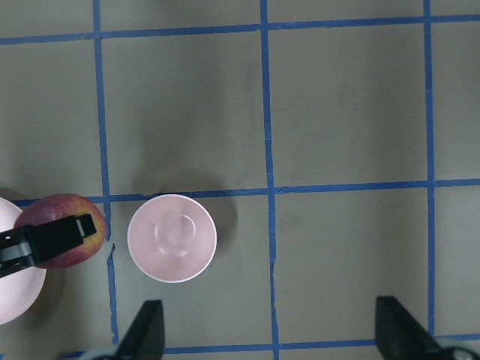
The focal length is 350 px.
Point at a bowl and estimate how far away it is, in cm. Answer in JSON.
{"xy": [172, 232], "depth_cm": 51.8}
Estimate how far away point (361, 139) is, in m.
0.51
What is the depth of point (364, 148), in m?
0.51
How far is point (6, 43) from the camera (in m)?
0.50
